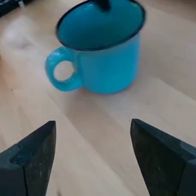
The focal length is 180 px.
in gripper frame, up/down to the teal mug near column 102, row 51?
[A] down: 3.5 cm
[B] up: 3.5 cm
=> B
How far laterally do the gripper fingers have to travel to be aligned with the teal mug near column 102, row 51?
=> right: 1.7 cm
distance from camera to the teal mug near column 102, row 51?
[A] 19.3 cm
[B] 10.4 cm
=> A
